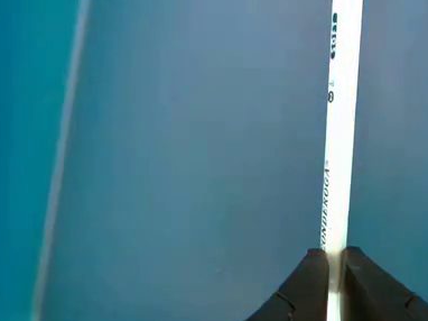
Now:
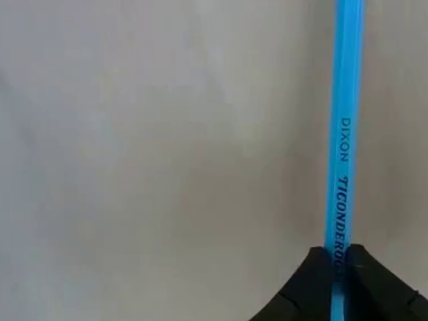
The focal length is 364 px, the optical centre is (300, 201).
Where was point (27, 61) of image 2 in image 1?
out of view
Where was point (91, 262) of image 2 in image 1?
out of view
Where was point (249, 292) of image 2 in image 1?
out of view
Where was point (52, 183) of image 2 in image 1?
out of view
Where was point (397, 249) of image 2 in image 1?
out of view
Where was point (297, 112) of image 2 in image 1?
out of view
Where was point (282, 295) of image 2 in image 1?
on the gripper
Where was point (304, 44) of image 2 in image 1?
out of view
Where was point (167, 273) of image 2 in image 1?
out of view
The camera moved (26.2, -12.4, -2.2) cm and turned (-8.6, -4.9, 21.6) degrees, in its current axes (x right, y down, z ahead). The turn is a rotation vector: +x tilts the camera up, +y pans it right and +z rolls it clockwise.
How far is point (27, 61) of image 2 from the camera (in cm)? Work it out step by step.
Same point in image 1: out of view, so can't triangulate
Estimated depth ≈ 10.9 cm
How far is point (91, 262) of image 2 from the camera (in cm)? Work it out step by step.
Same point in image 1: out of view, so can't triangulate
Estimated depth ≈ 12.7 cm
